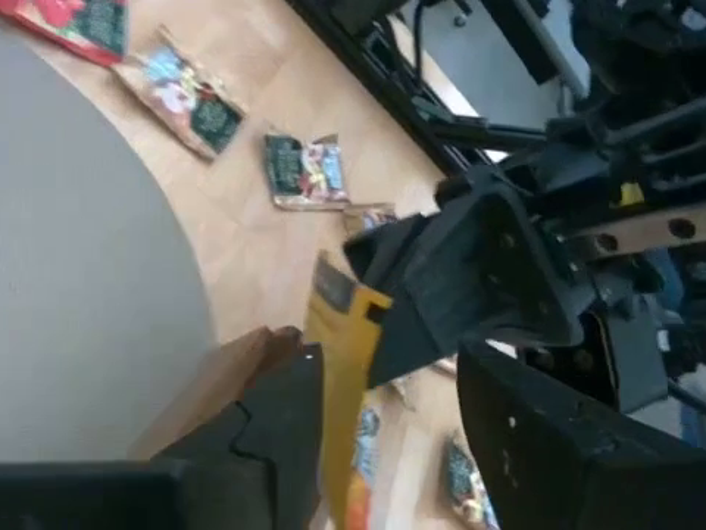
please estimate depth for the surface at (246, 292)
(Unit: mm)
281

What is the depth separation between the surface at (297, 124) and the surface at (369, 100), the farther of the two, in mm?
89

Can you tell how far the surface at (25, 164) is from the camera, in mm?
220

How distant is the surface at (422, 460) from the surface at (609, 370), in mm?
179

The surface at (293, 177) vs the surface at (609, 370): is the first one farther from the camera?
Yes.

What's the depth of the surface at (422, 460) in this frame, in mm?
331

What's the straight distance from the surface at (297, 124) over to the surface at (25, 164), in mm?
197

